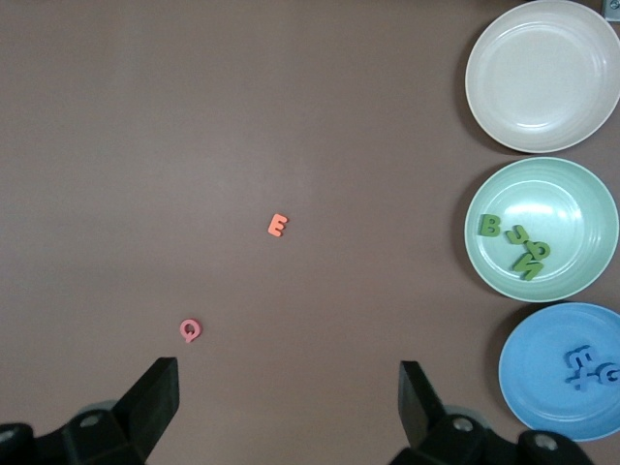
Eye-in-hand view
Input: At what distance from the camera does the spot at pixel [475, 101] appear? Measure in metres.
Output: 0.512 metres from the camera.
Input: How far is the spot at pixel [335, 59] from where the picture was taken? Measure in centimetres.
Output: 54.5 centimetres or so.
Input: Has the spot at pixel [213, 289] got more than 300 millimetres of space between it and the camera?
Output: yes
